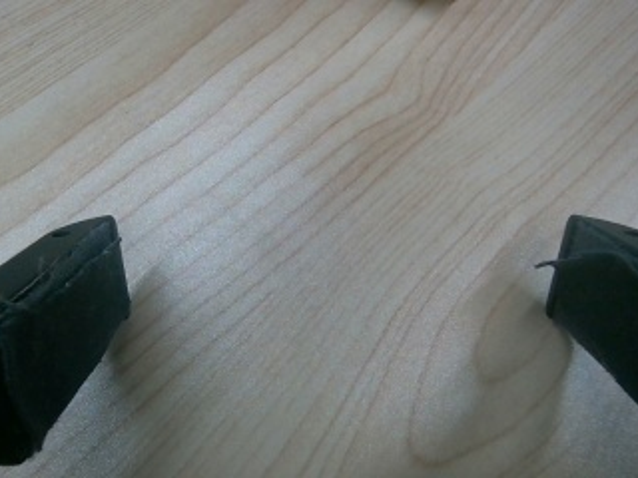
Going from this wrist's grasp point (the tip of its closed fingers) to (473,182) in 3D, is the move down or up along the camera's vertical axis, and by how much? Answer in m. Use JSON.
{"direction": "up", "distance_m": 0.021}

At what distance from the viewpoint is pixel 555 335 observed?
10.0 cm

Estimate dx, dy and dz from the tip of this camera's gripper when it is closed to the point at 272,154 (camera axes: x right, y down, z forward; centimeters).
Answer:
(-1.9, -2.9, 0.2)

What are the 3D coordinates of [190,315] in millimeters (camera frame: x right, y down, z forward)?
(-29, 17, 97)

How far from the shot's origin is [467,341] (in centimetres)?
9.8

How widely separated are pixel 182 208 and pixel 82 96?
0.048 meters

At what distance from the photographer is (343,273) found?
10.3 centimetres

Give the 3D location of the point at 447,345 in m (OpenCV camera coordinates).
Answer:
(0.029, 0.024, 0.097)

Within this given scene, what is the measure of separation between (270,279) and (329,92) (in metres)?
0.058

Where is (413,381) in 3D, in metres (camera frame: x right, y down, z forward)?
(0.020, 0.031, 0.094)

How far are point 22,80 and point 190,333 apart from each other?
3.64 inches

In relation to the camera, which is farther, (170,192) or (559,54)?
(559,54)

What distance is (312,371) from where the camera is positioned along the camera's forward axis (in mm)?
94

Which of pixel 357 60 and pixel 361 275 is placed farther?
pixel 357 60

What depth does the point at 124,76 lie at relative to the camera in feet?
0.405

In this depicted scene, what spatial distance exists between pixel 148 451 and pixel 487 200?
9.8 cm

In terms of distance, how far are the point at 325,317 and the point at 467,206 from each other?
0.046 meters

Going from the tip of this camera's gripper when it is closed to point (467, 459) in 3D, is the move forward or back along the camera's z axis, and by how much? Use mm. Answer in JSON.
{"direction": "back", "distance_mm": 24}

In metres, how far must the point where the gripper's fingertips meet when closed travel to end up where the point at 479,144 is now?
0.049

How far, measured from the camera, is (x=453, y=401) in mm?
93

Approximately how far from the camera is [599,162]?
117 mm

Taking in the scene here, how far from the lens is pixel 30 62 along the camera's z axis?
0.124 meters

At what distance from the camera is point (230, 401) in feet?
0.297

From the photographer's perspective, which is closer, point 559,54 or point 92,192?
point 92,192

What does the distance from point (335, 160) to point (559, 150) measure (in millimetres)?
61
